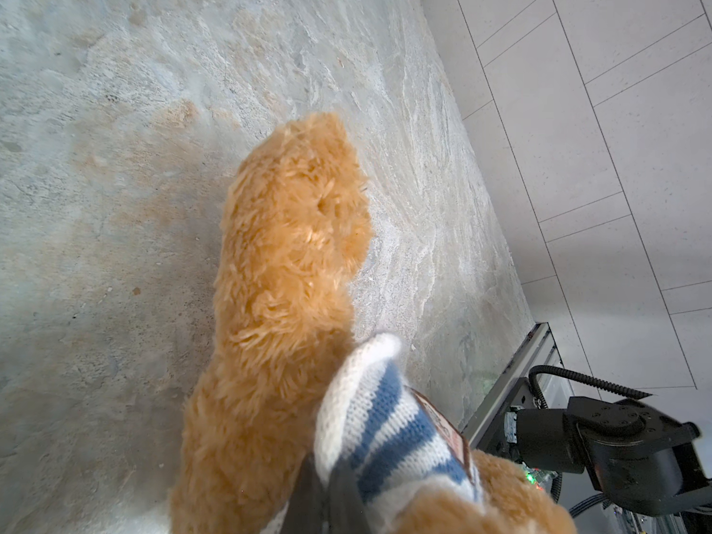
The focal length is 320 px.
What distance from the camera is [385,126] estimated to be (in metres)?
0.414

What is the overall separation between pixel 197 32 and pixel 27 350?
0.229m

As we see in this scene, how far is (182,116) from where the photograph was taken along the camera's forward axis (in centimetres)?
20.9

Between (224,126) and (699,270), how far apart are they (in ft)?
2.315

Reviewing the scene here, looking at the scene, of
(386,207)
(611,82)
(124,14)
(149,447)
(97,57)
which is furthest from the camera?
(611,82)

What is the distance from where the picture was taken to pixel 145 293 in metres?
0.162

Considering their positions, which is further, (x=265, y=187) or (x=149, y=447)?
(x=149, y=447)

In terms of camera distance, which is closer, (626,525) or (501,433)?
(501,433)

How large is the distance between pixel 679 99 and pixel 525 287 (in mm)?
333

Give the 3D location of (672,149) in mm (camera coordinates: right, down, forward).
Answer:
(472, -163, 546)

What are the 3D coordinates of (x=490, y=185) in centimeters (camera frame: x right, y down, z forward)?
(26.7, -15.1, 69.2)

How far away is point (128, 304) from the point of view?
0.508ft

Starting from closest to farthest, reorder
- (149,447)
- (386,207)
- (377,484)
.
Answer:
1. (377,484)
2. (149,447)
3. (386,207)

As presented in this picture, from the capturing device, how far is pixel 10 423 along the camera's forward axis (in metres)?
0.112

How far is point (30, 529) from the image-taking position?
0.351 ft

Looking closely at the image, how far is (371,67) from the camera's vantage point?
1.411 feet

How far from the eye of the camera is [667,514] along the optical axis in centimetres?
27.6

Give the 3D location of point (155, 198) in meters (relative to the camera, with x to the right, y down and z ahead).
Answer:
(-0.120, -0.038, 0.180)

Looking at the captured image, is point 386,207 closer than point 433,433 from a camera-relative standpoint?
No

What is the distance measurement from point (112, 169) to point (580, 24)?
715 mm

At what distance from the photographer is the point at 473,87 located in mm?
678

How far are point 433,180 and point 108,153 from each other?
393mm

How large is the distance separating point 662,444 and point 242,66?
0.444 m
